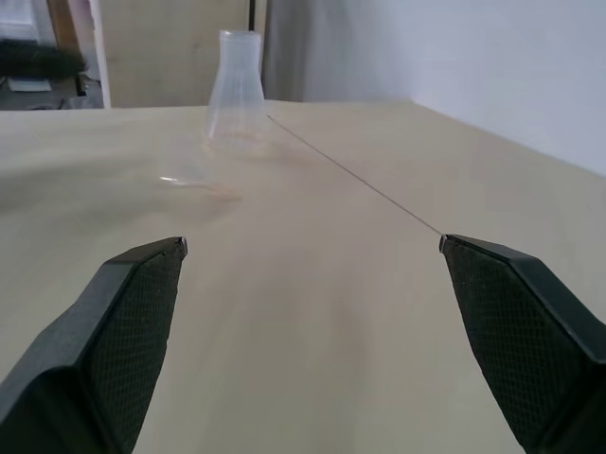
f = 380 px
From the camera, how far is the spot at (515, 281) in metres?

0.070m

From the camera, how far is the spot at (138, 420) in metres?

0.072m

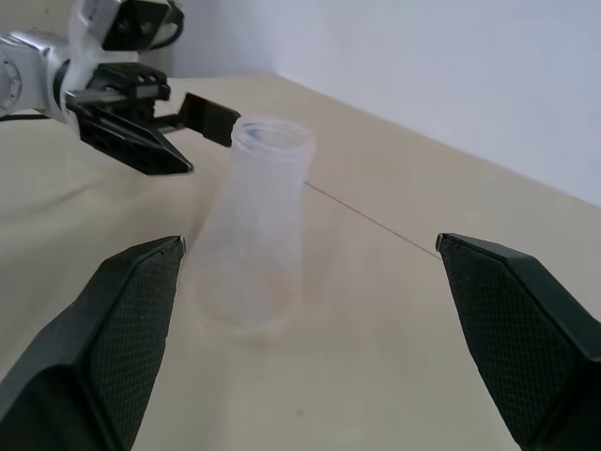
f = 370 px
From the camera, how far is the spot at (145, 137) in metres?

0.223m

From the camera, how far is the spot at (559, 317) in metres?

0.061m

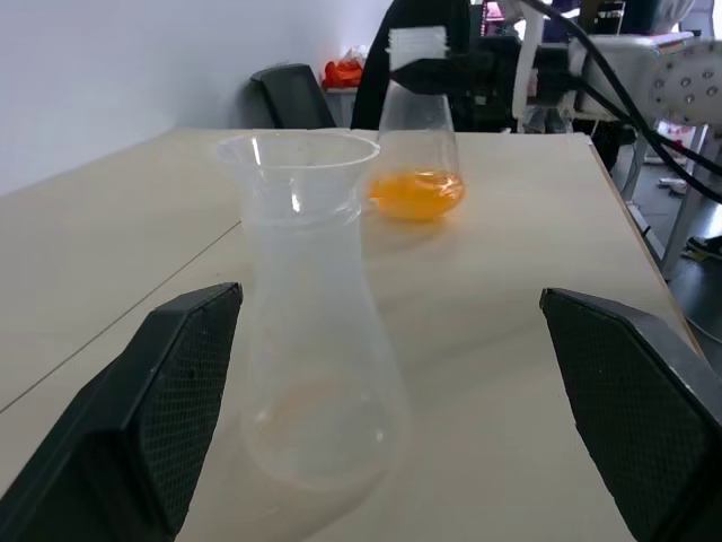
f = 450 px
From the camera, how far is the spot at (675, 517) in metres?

0.061m

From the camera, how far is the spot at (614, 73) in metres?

0.283m

